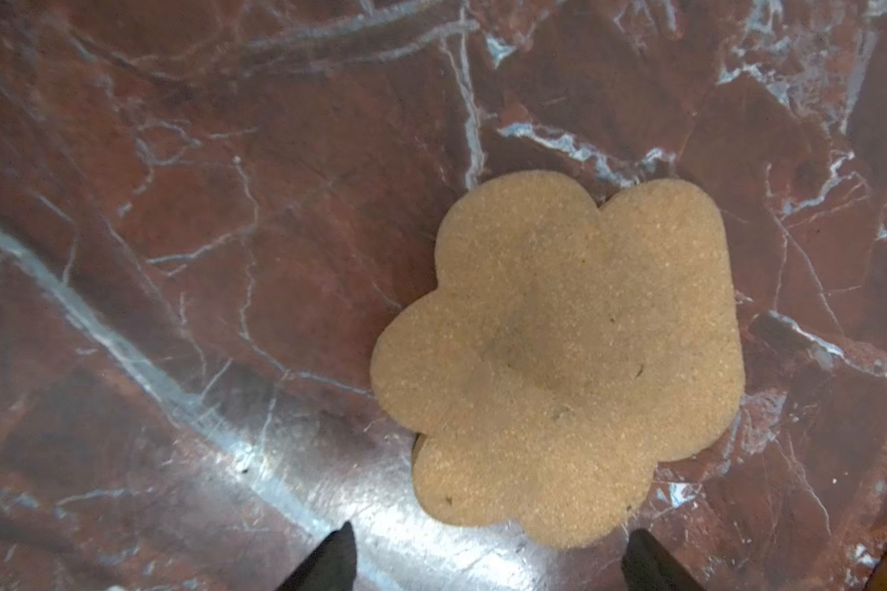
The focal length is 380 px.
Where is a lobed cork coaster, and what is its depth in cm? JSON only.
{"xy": [560, 370], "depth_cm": 12.2}
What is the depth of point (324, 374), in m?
0.113
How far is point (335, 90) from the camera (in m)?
0.100
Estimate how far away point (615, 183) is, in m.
0.120
